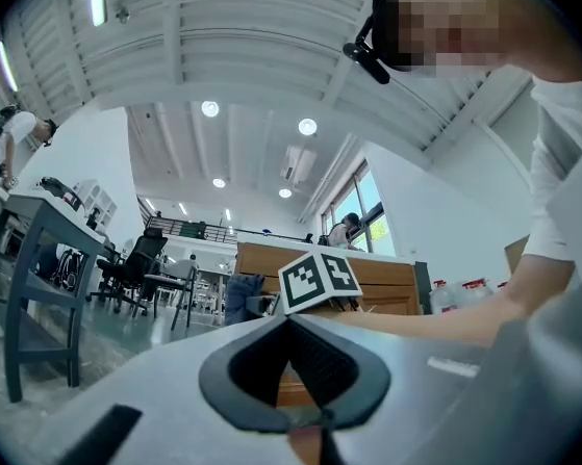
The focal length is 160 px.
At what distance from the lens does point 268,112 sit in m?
4.485

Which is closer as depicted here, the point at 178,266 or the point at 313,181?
the point at 178,266

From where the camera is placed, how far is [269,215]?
751.6 centimetres

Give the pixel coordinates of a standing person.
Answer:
(18, 132)

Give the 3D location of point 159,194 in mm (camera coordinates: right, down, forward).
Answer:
(-6478, -2001, 6271)

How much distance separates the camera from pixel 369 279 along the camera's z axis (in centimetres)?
40.5

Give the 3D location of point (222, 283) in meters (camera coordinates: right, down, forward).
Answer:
(-1.008, 0.749, 2.107)

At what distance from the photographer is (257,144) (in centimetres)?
560.2

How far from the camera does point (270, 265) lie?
0.346 meters

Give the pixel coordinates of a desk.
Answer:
(35, 256)

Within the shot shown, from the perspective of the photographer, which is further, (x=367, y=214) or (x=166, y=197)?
(x=166, y=197)

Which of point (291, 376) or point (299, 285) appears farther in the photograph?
point (291, 376)

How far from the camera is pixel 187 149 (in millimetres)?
5761

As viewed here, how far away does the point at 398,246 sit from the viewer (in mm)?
2646

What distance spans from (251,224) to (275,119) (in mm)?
4473

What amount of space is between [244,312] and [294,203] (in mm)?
7903

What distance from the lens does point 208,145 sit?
223.81 inches

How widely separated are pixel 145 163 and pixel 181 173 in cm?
204.8

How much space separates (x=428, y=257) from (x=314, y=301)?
2842 millimetres
